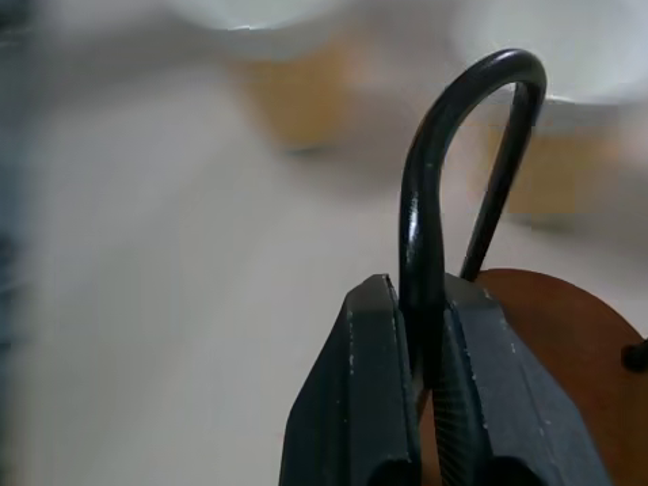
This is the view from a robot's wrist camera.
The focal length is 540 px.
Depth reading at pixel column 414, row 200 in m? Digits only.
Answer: 0.083
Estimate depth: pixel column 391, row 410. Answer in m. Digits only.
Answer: 0.063
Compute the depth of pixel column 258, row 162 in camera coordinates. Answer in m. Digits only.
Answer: 0.296
